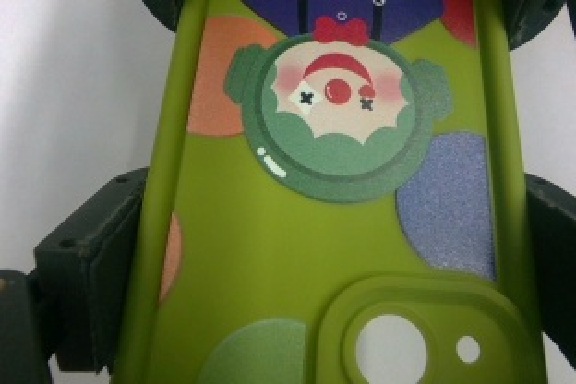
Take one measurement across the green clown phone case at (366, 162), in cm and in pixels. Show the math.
Actual size ≈ 6.7 cm
Edge pixels: (152, 162), (519, 162)
Size in the image = 519 - 152 = 367 px
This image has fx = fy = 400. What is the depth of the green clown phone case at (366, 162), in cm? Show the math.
Depth = focal length * actual size / size in the image = 400 * 6.7 / 367 = 7.3 cm
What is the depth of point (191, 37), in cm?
7.9
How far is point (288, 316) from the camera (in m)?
0.064
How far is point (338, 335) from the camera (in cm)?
6.2
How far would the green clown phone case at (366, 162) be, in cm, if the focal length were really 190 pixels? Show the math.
Depth = focal length * actual size / size in the image = 190 * 6.7 / 367 = 3.5 cm
